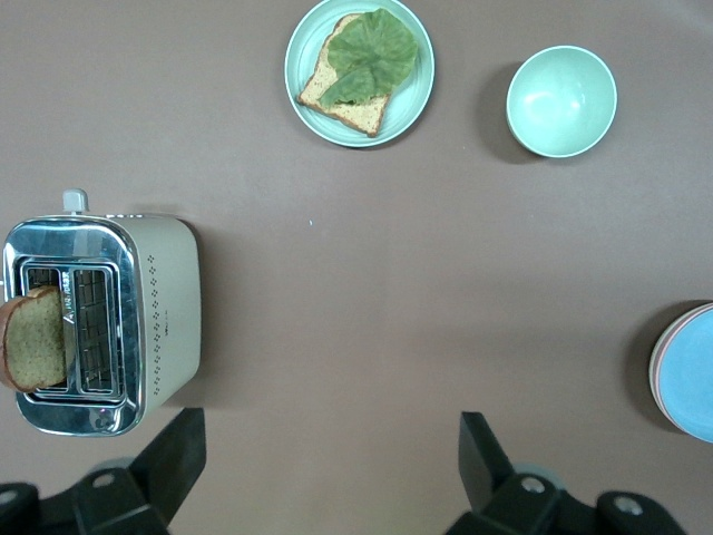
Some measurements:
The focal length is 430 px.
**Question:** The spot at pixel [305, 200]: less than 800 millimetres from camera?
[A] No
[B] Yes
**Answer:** B

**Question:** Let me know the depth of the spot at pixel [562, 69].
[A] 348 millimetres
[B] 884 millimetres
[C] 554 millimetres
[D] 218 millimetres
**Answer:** C

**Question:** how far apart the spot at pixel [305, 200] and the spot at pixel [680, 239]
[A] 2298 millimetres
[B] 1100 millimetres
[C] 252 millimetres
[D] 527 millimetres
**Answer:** D

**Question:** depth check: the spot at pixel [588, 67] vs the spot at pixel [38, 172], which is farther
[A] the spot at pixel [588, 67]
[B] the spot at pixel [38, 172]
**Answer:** B

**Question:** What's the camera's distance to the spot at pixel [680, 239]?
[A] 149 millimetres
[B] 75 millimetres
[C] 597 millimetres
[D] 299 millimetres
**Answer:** C

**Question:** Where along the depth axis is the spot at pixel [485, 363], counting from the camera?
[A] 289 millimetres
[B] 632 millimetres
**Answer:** B

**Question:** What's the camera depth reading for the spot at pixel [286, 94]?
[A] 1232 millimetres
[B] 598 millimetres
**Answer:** B

